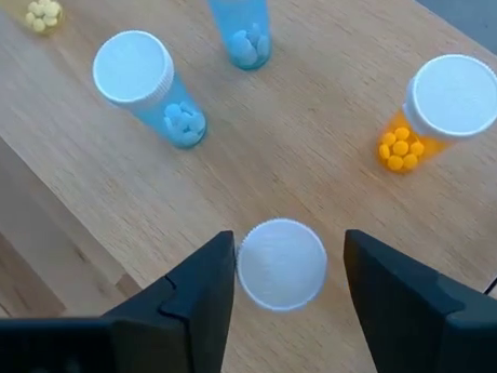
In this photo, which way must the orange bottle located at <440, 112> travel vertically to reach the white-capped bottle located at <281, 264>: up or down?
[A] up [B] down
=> [B] down
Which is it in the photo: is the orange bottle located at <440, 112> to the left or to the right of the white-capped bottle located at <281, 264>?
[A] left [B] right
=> [B] right
